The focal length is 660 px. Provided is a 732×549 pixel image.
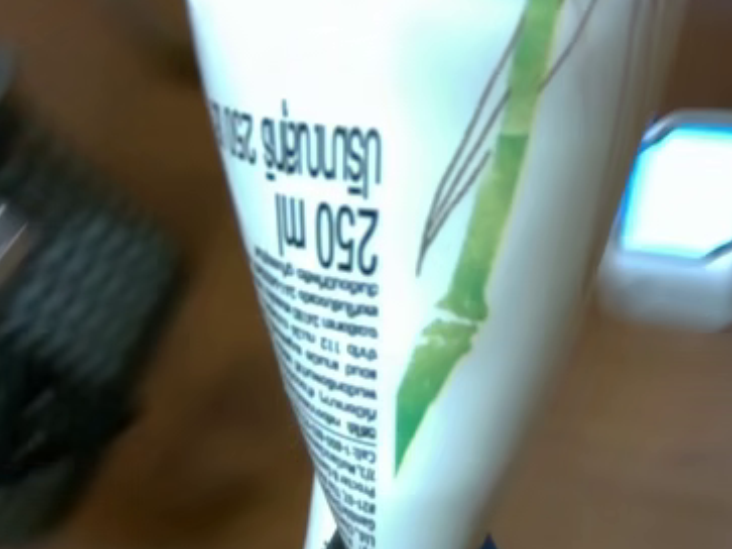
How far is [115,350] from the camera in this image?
64.6 cm

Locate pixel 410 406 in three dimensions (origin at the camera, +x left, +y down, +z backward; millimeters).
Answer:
(-4, 12, -60)

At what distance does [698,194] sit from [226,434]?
0.452m

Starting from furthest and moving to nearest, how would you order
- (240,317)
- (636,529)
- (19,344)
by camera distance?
(240,317)
(19,344)
(636,529)

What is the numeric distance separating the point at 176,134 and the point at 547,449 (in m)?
0.662

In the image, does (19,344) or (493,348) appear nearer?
(493,348)

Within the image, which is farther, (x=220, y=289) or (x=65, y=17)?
(x=65, y=17)

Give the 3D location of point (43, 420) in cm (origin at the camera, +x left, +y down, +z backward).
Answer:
(28.5, 13.0, -59.2)

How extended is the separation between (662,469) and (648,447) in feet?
0.058

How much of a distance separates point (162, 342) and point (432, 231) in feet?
2.328

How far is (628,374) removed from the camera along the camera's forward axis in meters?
0.469

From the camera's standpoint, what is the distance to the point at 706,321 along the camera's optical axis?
1.478ft

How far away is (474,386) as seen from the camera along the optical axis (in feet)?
0.191

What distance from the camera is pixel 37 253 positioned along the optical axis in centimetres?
57.7

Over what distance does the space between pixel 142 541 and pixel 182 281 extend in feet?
0.922

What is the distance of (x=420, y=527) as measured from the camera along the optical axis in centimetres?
6.4

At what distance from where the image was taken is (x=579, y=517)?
0.438 metres

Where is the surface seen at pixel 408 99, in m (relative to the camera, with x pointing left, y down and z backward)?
(-0.003, -0.014, -0.052)

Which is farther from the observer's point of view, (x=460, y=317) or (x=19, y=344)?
(x=19, y=344)

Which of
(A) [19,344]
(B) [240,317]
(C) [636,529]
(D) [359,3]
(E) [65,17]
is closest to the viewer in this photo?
(D) [359,3]

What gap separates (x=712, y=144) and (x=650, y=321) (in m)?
0.135

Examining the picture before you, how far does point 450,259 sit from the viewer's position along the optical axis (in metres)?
0.055

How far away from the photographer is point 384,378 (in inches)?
2.34
